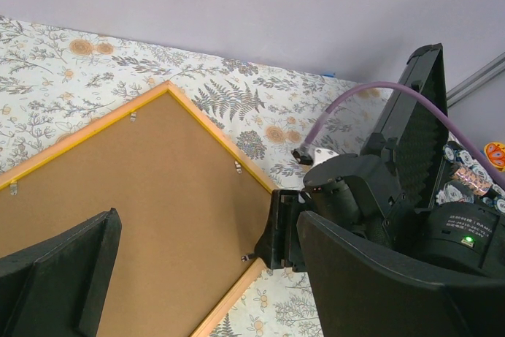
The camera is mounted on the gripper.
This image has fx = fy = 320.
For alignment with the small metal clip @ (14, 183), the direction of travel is left.
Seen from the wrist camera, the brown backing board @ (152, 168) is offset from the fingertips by 9 cm to the left.
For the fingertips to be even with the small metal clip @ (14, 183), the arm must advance 18 cm.
